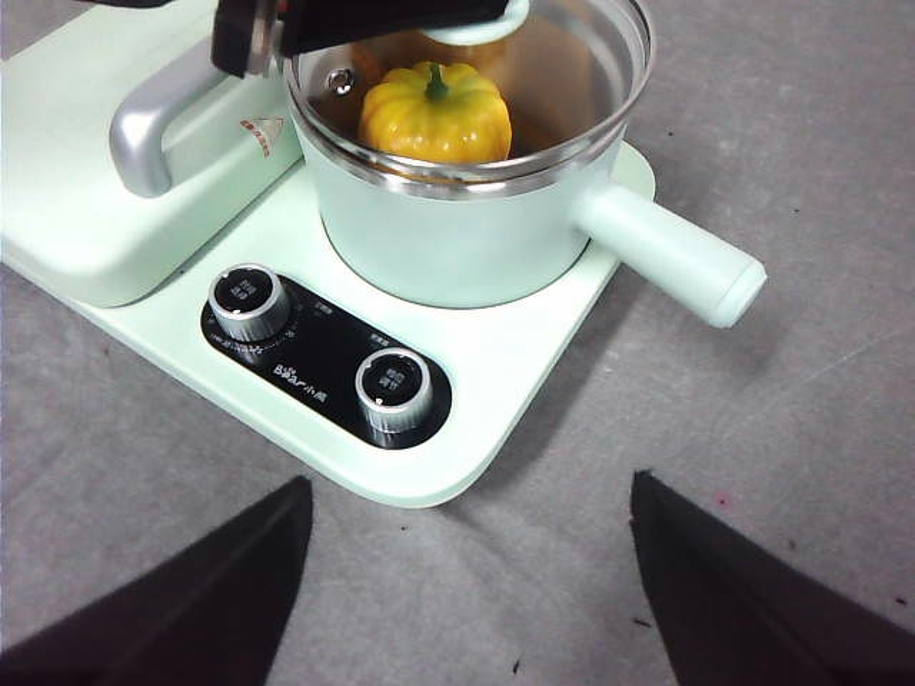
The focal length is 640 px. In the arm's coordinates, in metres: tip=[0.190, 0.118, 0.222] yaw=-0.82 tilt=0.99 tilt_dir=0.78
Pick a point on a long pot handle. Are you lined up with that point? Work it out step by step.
Long pot handle: at (701, 270)
Where the gripper would land if lowered straight down: (483, 670)
Gap right in the picture ≈ 0.090 m
Gap up in the picture ≈ 0.127 m
Picture right, in the arm's axes = (cos(yaw), sin(yaw)) = (cos(-0.82), sin(-0.82)) = (0.682, -0.731)
Picture up, in the arm's axes = (-sin(yaw), cos(yaw)) = (0.731, 0.682)
Move = gap right × picture right + gap up × picture up = 0.090 × (0.682, -0.731) + 0.127 × (0.731, 0.682) = (0.154, 0.021) m
New position = tip + move = (0.190, 0.118) + (0.154, 0.021) = (0.344, 0.139) m
Length of the move = √(0.154² + 0.021²) = 0.155 m
Lined up (within 0.02 m)? 0.155 ≥ 0.02, so no
